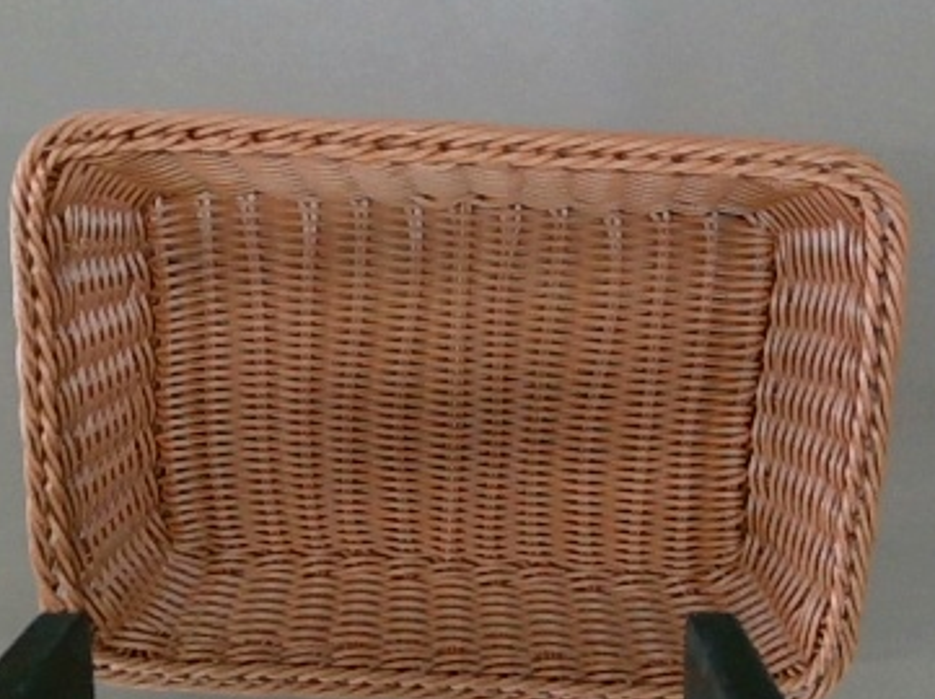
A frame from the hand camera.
the brown basket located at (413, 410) ahead of fingertips along the tool axis: 29.3 centimetres
